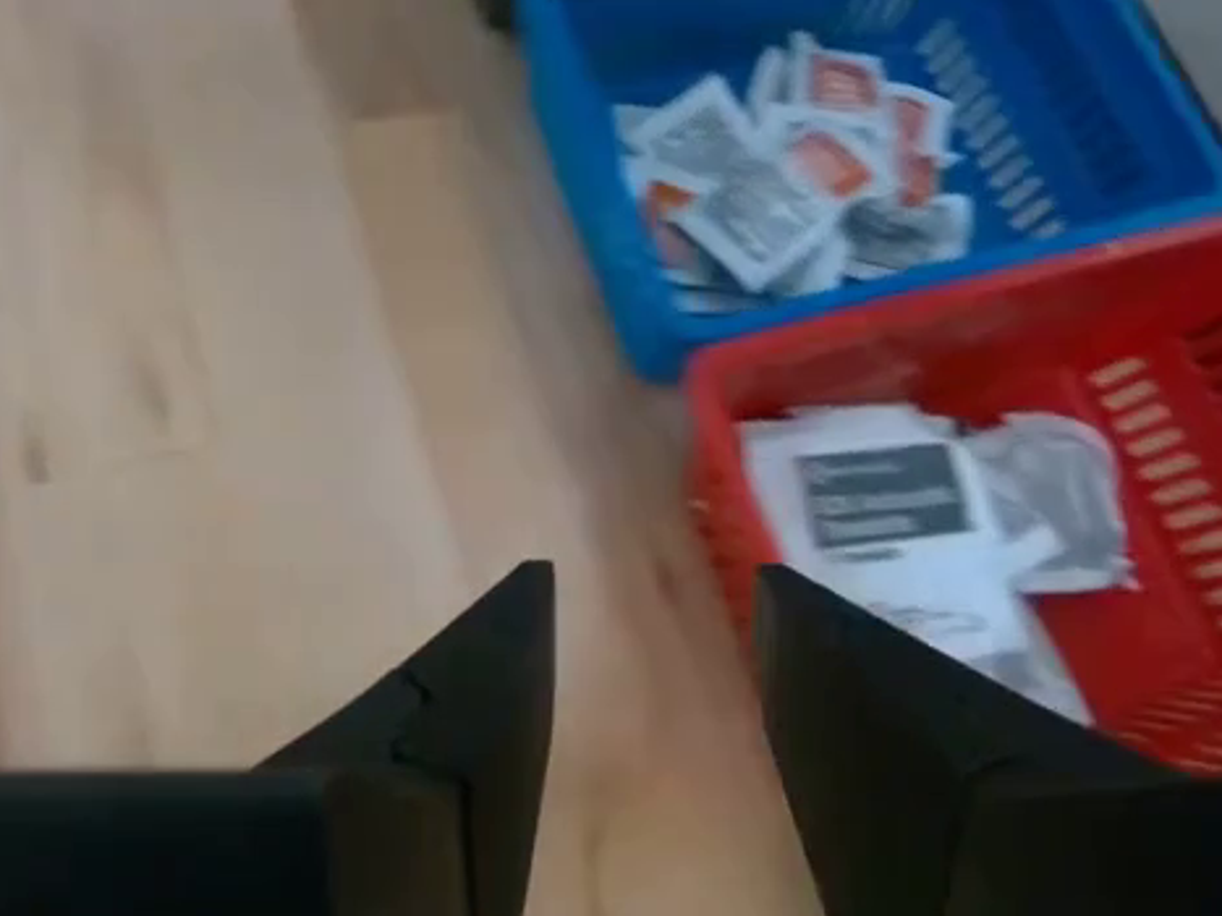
How about the dark label @ column 883, row 495, does it exceed 0.8cm across? Answer yes or no.
yes

Need the farther of the blue bin and the dark label @ column 883, row 495 from the camera.
blue bin

